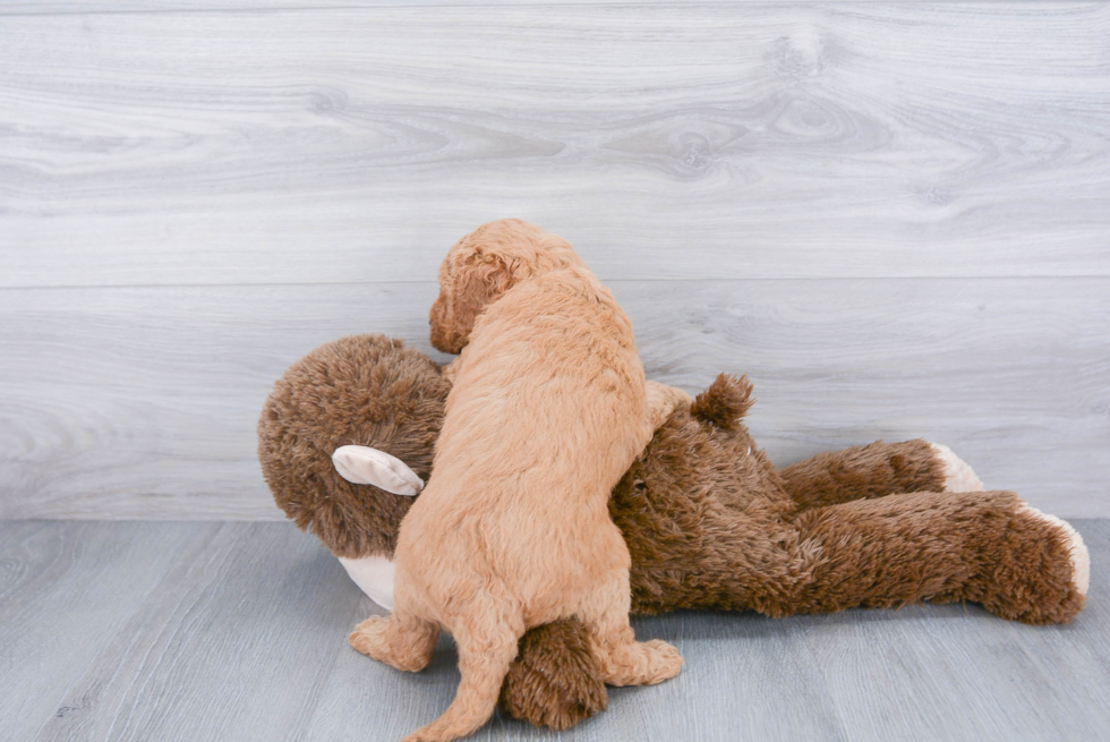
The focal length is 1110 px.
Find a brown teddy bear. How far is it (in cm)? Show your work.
Position in the image: (672, 517)
Opposite edges: (258, 454), (1085, 573)
Size in the image = sqrt((1085 - 258)^2 + (573 - 454)^2) = 836 px
Physical size ≈ 60.0 cm
Depth = focal length * physical size / size in the image = 1110 * 60.0 / 836 = 79.7 cm
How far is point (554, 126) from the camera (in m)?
0.863
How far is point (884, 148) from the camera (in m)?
0.866
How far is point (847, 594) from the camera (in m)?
0.798
